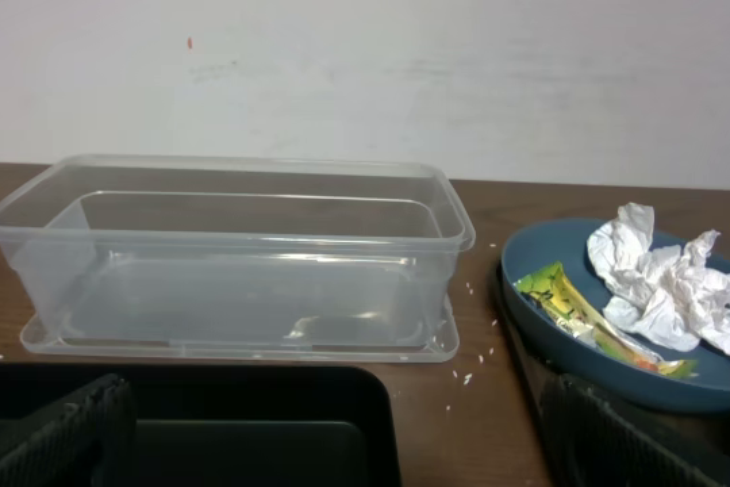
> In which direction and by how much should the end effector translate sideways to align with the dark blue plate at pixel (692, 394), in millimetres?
Right 208 millimetres.
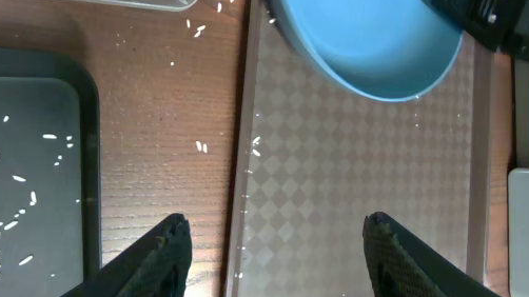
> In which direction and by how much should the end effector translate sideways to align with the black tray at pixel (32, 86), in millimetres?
Left 140 millimetres.
